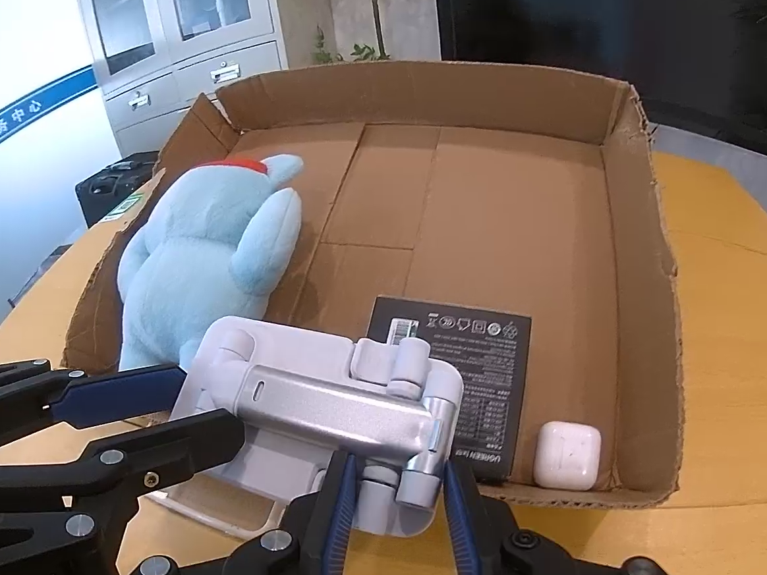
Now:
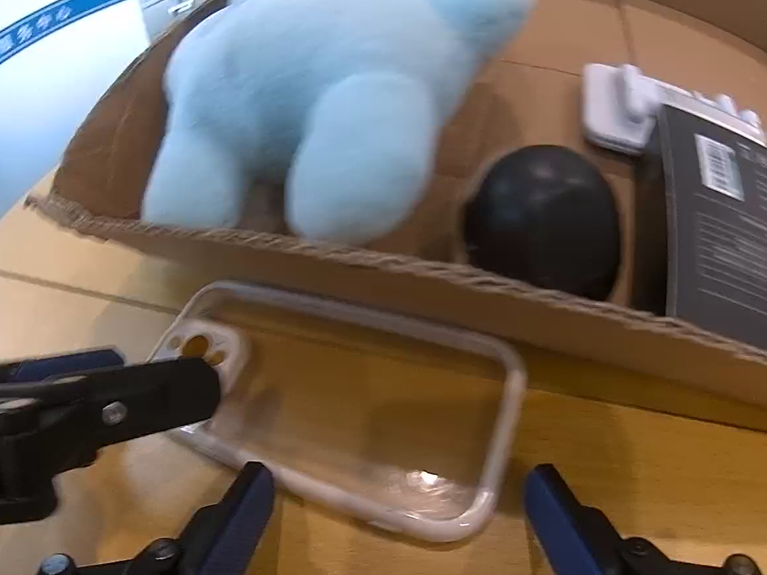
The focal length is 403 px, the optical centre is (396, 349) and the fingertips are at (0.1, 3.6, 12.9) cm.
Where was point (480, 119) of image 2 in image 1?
[295, 301]
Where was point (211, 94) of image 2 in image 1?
[138, 331]
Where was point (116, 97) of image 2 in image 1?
[90, 295]
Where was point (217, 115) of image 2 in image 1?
[144, 343]
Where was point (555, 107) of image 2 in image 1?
[344, 284]
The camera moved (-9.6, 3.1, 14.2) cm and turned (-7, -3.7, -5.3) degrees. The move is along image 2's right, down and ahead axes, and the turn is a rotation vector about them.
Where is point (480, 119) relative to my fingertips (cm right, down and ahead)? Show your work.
Match in image 1: (295, 301)
Lens distortion: too large to triangulate
Depth ≈ 17.2 cm
Right of the camera ≈ 4.1 cm
Down from the camera ≈ -11.3 cm
Offset = (right, down, depth) − fingertips = (4.1, -11.3, 17.2) − (0.1, 3.6, 12.9) = (4.0, -14.9, 4.3) cm
Would the fingertips close on that exact spot? no
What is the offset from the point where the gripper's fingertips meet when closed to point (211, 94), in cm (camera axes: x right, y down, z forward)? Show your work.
Match in image 1: (138, 331)
Lens distortion: too large to triangulate
Depth ≈ 11.0 cm
Right of the camera ≈ -6.5 cm
Down from the camera ≈ -9.0 cm
Offset = (right, down, depth) − fingertips = (-6.5, -9.0, 11.0) − (0.1, 3.6, 12.9) = (-6.6, -12.6, -1.9) cm
Would the fingertips close on that exact spot? no
